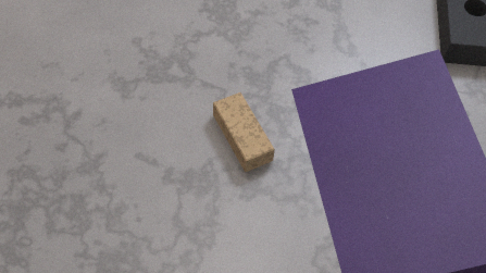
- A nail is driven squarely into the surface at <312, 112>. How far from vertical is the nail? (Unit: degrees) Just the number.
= 13
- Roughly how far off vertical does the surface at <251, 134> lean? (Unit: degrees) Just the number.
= 90
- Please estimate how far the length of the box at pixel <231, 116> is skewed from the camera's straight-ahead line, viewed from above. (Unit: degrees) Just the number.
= 29
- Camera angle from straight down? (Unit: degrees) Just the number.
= 32
